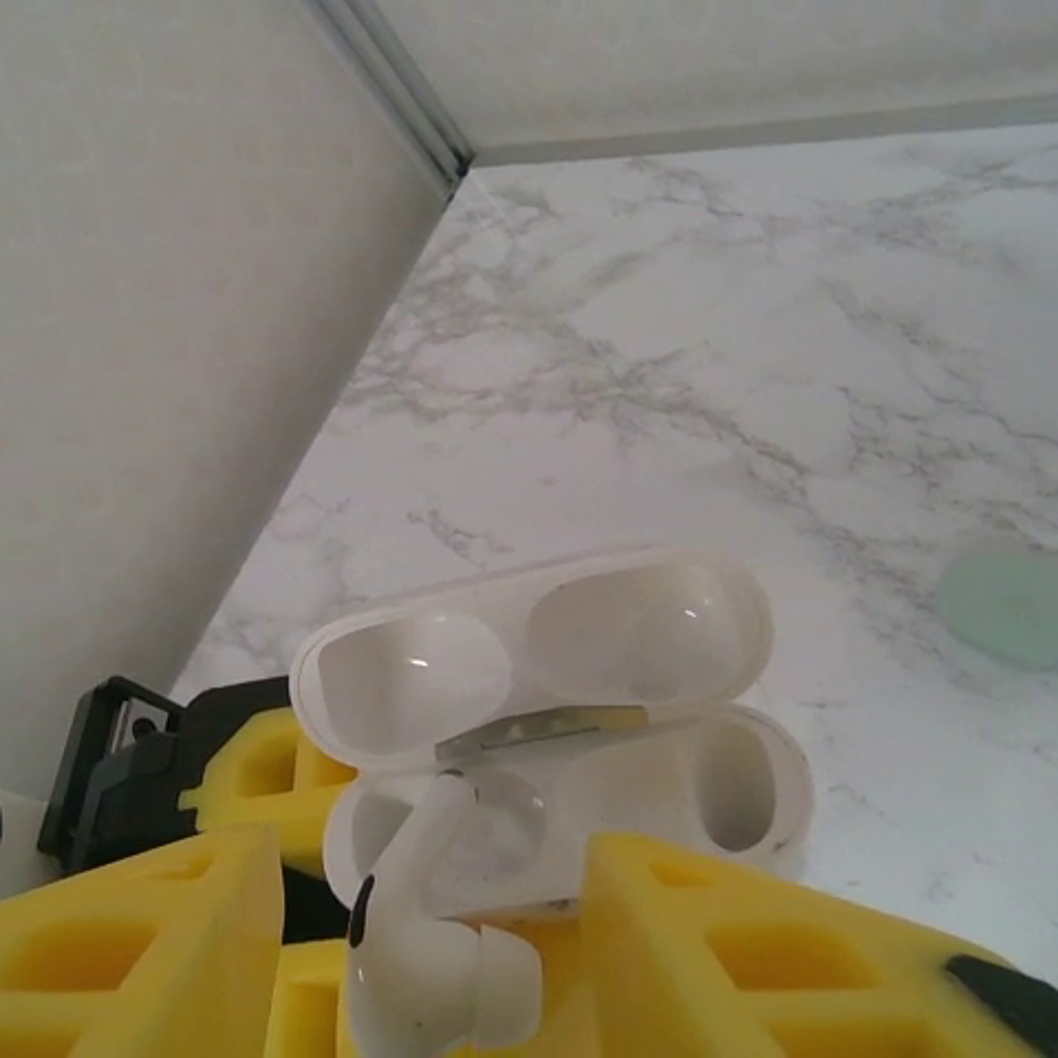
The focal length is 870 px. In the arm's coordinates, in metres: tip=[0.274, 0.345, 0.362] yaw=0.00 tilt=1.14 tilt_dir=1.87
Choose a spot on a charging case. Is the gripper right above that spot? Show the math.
Charging case: pixel (737, 783)
Where the gripper would land: (482, 886)
Error right in the picture ≈ 0.028 m
Error up in the picture ≈ 0.010 m
Picture right, in the arm's axes = (cos(yaw), sin(yaw)) = (cos(0.00), sin(0.00)) = (1.000, 0.000)
Picture up, in the arm's axes = (-sin(yaw), cos(yaw)) = (0.000, 1.000)
Move = error right * picture right + error up * picture up = 0.028 * (1.000, 0.000) + 0.010 * (0.000, 1.000) = (0.028, 0.010) m
Goal = tip + move = (0.274, 0.345) + (0.028, 0.010) = (0.302, 0.355) m
Length of the move = sqrt(0.028^2 + 0.010^2) = 0.030 m
Lined up (within 0.02 m)? 0.030 >= 0.02, so no
